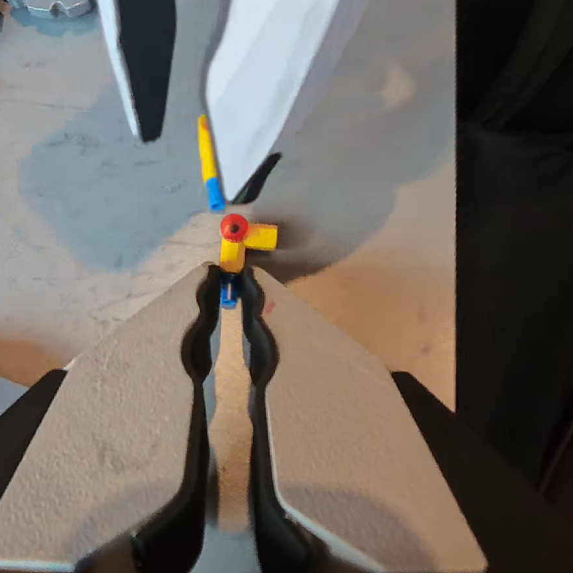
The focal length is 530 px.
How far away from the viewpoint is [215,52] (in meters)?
0.093

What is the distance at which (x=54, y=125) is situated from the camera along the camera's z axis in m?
0.163

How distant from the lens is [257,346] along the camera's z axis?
108 mm

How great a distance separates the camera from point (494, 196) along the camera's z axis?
0.903ft

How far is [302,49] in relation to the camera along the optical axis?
8.8cm

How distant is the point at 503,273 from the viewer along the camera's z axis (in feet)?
0.857

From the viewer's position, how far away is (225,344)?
0.485 feet

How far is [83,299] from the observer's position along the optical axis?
14.8cm
